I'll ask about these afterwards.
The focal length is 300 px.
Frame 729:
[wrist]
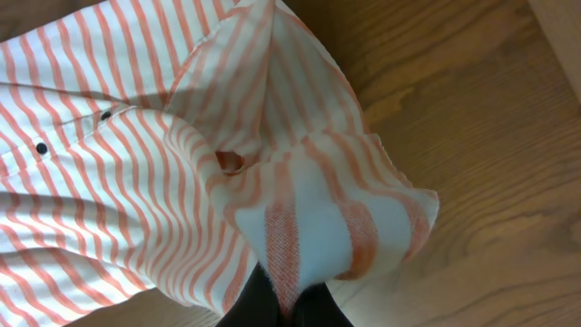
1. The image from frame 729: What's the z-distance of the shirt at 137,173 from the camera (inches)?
13.0 inches
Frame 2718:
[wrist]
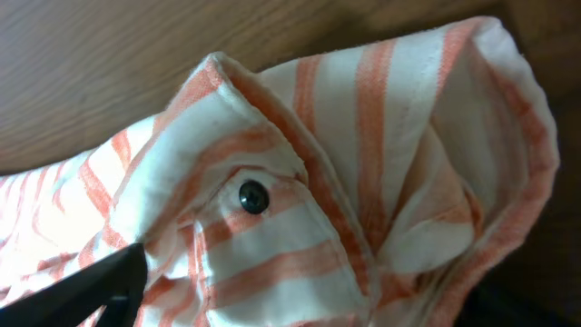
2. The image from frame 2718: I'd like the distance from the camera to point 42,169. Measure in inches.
8.1 inches
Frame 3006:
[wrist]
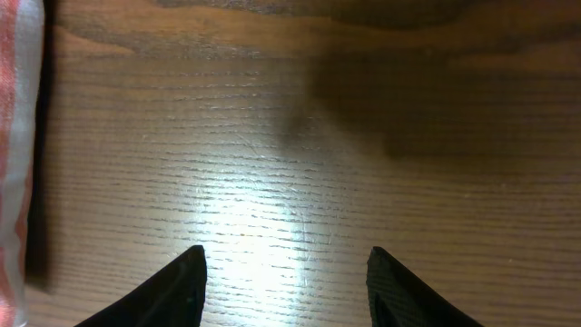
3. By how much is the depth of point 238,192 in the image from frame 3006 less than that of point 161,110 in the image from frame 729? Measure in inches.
7.3 inches
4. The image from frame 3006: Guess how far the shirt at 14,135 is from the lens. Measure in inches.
6.0 inches
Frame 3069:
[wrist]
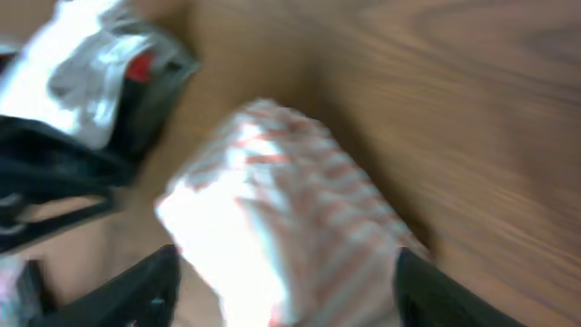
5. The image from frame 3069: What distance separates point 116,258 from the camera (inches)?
17.8 inches
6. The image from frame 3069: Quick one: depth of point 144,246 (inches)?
16.9 inches
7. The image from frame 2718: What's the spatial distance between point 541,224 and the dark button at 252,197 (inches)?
3.4 inches
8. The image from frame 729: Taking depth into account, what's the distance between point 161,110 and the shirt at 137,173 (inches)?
3.0 inches
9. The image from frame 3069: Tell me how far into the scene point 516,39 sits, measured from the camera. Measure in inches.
10.3 inches
